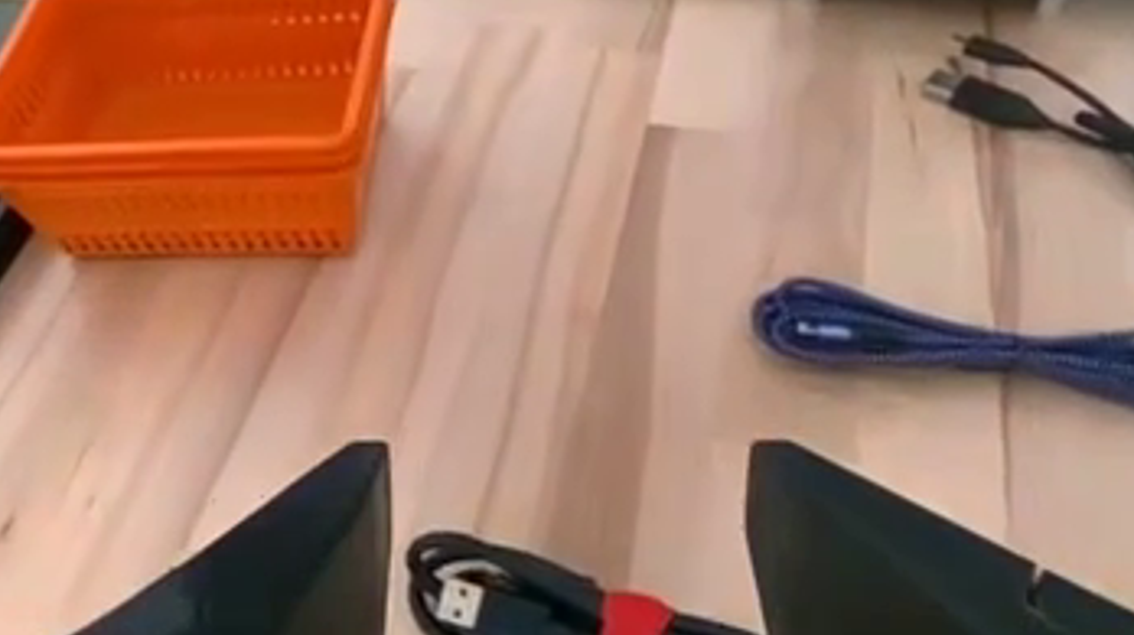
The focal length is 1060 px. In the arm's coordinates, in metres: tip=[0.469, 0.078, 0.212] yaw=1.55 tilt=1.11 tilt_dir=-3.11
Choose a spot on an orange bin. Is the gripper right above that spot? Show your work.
Orange bin: at (171, 112)
Spot straight below the gripper: below the picture
Gap right in the picture ≈ -0.170 m
Gap up in the picture ≈ 0.329 m
Picture right, in the arm's axes = (cos(yaw), sin(yaw)) = (cos(1.55), sin(1.55)) = (0.021, 1.000)
Picture up, in the arm's axes = (-sin(yaw), cos(yaw)) = (-1.000, 0.021)
Move = gap right × picture right + gap up × picture up = -0.170 × (0.021, 1.000) + 0.329 × (-1.000, 0.021) = (-0.333, -0.163) m
Target = tip + move = (0.469, 0.078) + (-0.333, -0.163) = (0.136, -0.085) m
Distance to move = √((-0.333)² + (-0.163)²) = 0.371 m
Lined up (within 0.02 m)? 0.371 ≥ 0.02, so no
